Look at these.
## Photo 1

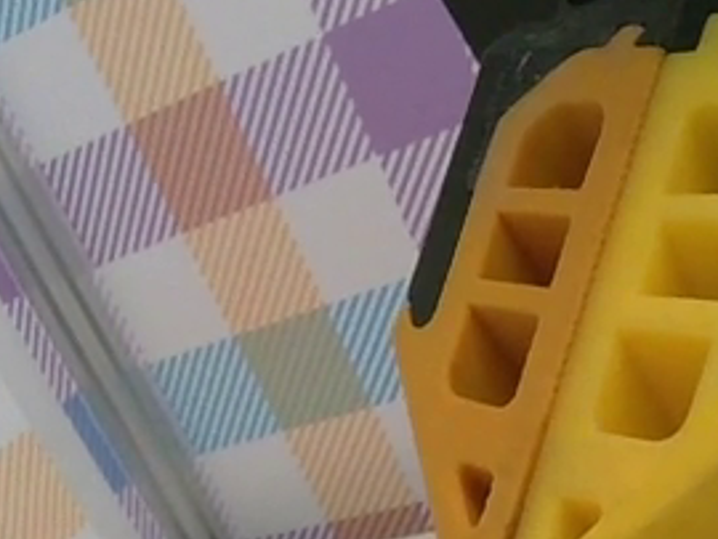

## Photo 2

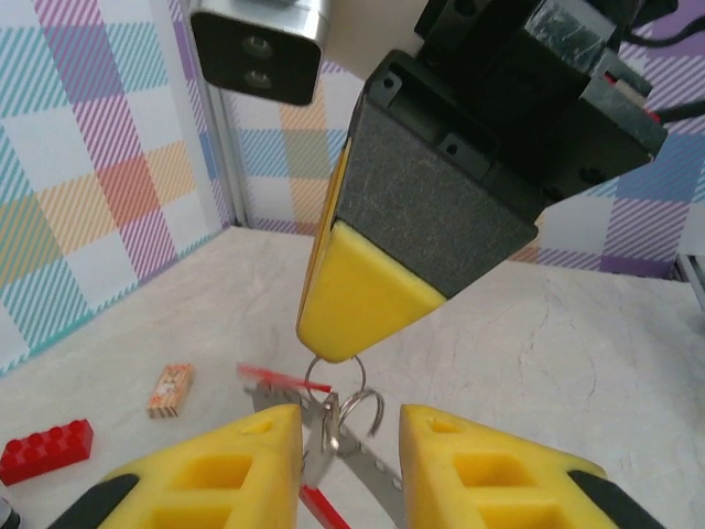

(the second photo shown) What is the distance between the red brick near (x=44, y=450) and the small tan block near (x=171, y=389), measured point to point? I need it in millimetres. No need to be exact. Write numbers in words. one hundred nine millimetres
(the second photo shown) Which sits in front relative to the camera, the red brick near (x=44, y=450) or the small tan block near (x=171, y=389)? the red brick
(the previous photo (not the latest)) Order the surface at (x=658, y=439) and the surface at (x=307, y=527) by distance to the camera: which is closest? the surface at (x=658, y=439)
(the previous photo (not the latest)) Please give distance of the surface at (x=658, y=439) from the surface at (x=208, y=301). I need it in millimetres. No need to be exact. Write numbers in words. seven hundred fifty-five millimetres
